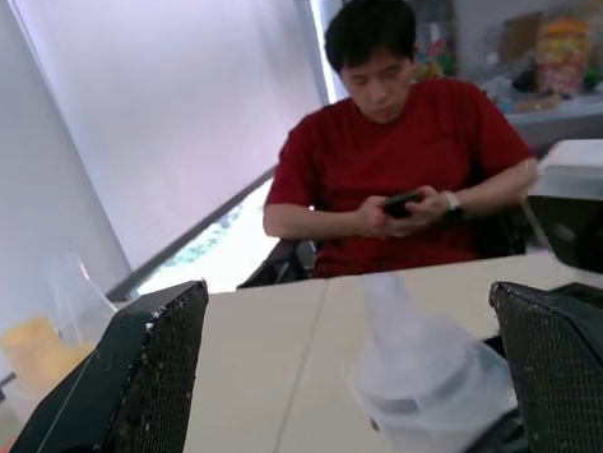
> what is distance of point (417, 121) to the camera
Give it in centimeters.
about 112.5cm
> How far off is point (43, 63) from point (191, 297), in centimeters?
about 96.5cm
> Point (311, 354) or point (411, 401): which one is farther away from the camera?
point (311, 354)
